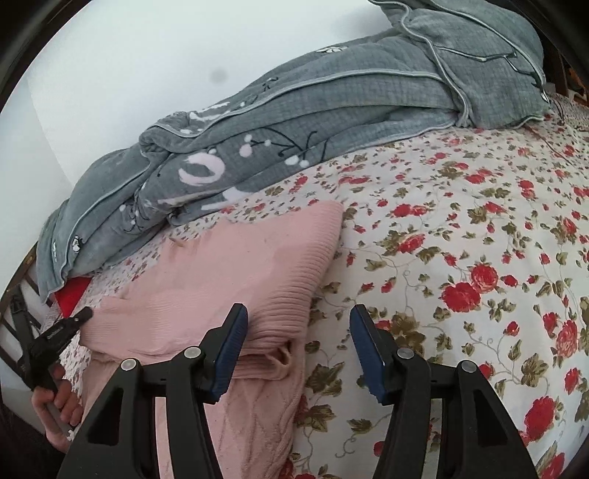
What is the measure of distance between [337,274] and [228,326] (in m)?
0.096

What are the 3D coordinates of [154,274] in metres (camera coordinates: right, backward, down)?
(-0.238, -0.320, 0.038)

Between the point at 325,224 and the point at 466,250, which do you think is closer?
the point at 466,250

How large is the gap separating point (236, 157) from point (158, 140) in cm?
21.9

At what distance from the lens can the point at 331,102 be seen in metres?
0.282

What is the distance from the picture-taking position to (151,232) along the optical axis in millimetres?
503

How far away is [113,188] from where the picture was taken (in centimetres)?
41.4

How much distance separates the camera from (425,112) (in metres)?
0.276

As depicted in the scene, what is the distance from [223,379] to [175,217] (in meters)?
0.461

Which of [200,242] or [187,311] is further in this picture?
[200,242]

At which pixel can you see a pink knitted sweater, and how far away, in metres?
(238, 265), 0.227 metres

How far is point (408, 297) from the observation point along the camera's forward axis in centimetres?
12.3

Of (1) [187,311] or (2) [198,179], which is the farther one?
(2) [198,179]

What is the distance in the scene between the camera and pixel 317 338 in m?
0.132

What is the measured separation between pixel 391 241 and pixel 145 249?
0.550m

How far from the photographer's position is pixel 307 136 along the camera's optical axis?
32.3 cm

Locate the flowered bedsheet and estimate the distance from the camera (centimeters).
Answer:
(459,239), 13.4 centimeters

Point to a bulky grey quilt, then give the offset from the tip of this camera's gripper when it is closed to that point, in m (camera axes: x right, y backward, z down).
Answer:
(331,121), offset (0.048, -0.176, -0.235)

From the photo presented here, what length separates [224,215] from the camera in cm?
37.6

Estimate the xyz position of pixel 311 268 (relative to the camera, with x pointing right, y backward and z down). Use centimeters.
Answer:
(0.9, -15.0, 1.1)
